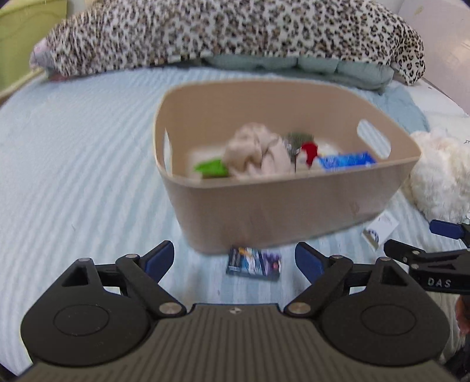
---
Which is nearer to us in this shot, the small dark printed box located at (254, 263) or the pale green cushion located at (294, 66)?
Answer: The small dark printed box.
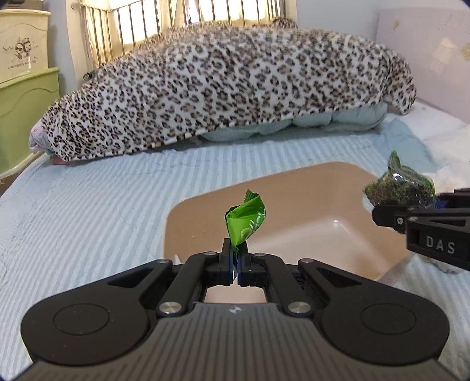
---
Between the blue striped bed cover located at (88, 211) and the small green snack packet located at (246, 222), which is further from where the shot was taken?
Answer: The blue striped bed cover.
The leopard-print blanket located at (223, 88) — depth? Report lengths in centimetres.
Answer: 56.7 centimetres.
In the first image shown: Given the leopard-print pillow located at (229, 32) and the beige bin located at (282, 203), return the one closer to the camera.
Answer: The beige bin.
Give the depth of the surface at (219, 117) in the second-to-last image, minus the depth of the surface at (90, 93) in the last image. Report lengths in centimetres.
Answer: -30.5 centimetres.
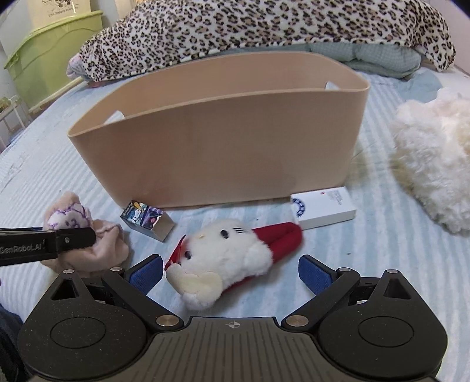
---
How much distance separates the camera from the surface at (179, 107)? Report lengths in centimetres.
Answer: 13.4 centimetres.
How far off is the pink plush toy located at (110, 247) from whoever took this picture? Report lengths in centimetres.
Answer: 17.2 centimetres.
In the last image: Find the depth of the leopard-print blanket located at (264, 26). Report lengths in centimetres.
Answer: 46.3 centimetres.
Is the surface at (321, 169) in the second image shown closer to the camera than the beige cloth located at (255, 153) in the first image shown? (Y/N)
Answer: N.
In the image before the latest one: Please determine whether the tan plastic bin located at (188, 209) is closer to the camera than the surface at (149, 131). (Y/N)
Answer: Y.
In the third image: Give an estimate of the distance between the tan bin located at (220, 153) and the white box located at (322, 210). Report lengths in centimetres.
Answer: 10.5 centimetres.
